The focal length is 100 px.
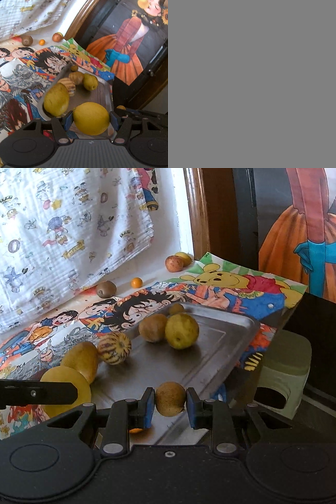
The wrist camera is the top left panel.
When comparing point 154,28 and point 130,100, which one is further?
point 130,100

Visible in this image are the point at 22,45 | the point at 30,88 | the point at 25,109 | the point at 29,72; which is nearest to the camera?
the point at 25,109

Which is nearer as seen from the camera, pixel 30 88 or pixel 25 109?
pixel 25 109

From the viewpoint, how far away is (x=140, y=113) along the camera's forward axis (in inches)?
8.10

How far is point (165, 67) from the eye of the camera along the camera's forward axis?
0.686 metres

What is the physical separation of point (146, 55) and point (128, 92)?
1.526ft

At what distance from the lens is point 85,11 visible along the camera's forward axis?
20.93 inches

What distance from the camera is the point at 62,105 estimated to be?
0.177 m

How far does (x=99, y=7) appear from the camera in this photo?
658mm

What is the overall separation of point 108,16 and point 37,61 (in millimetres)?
754

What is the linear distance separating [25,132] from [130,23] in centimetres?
96.9

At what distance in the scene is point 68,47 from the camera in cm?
60.0

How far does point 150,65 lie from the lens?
0.806 meters

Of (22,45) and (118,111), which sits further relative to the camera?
(22,45)

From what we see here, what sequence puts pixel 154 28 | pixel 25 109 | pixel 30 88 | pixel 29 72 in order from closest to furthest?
pixel 25 109 < pixel 30 88 < pixel 29 72 < pixel 154 28

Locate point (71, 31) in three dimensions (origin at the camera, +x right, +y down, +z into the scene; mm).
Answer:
(-101, -386, 627)

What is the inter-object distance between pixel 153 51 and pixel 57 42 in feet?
2.891

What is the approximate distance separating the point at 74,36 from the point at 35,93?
0.582m

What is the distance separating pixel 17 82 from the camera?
19.7 centimetres

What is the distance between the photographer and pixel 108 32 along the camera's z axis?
0.764 metres

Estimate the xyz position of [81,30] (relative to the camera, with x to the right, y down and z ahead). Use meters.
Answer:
(-0.029, -0.488, 0.784)

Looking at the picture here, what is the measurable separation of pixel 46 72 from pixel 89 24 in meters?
0.716

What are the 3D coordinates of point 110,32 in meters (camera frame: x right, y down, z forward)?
(0.227, -0.476, 0.758)
